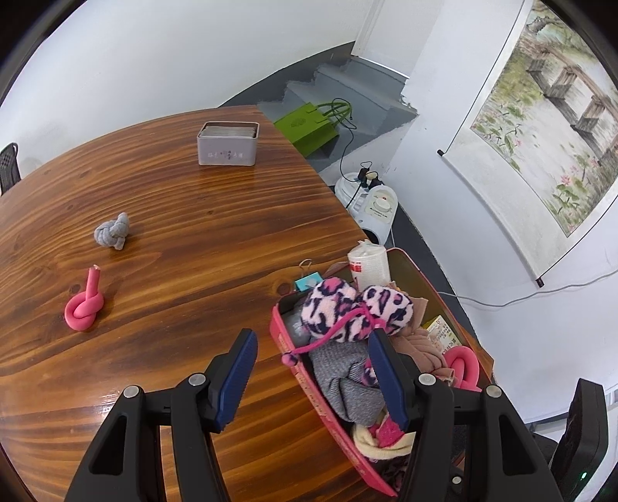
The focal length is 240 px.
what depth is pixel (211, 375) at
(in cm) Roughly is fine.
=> Close to 8 cm.
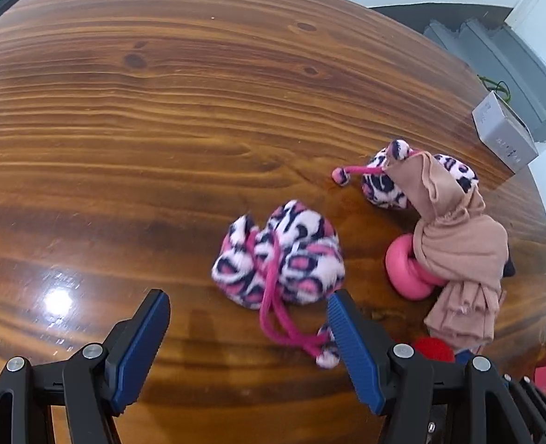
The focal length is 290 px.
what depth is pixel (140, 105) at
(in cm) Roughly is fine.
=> Close to 19 cm.
